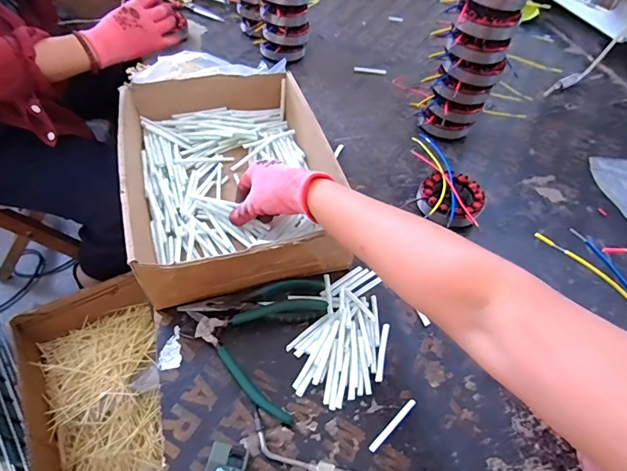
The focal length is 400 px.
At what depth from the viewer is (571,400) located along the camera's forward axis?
8.68 inches

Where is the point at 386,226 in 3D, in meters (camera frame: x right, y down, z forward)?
(0.060, -0.007, 0.331)

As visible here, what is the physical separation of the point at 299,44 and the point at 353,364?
610 mm

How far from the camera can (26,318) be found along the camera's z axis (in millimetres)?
711

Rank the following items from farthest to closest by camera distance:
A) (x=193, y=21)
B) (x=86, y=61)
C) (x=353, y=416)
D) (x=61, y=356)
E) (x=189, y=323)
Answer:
1. (x=193, y=21)
2. (x=61, y=356)
3. (x=86, y=61)
4. (x=189, y=323)
5. (x=353, y=416)

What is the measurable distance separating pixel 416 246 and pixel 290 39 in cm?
58.2

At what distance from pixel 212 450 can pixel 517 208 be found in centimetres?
50.5

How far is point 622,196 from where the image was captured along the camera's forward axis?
22.52 inches

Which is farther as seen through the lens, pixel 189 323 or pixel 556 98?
pixel 556 98

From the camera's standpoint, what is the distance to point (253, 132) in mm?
609

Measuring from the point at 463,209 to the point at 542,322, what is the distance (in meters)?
0.299

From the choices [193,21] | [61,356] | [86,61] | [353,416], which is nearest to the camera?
[353,416]

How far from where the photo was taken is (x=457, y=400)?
1.320 feet

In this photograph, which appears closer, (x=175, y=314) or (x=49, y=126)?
(x=175, y=314)

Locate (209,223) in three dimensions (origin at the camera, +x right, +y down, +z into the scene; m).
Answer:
(-0.132, -0.015, 0.507)

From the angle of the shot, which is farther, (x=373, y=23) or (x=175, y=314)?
(x=373, y=23)

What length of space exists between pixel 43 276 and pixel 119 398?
62.3cm

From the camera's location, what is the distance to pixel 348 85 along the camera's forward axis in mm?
753

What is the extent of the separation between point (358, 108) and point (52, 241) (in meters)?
0.774

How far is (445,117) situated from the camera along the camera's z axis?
2.069 feet

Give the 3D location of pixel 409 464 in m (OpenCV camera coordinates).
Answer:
(0.088, 0.210, 0.361)

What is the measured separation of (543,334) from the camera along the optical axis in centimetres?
24.2

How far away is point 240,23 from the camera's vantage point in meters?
0.858
